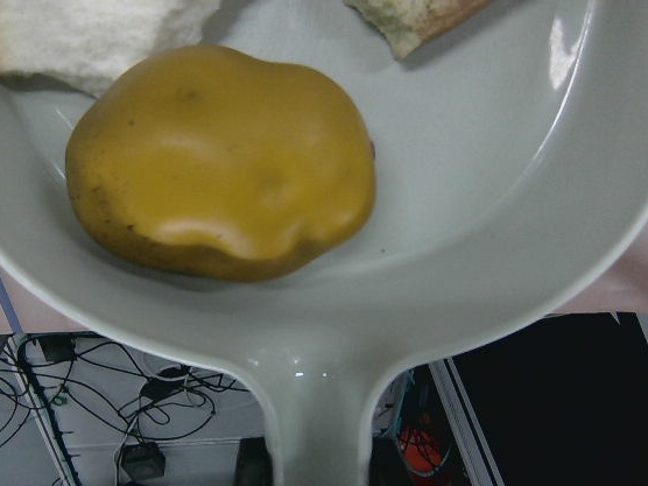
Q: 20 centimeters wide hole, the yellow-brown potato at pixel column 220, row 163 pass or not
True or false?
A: True.
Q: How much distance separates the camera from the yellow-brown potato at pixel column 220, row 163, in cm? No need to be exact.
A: Around 14 centimeters.
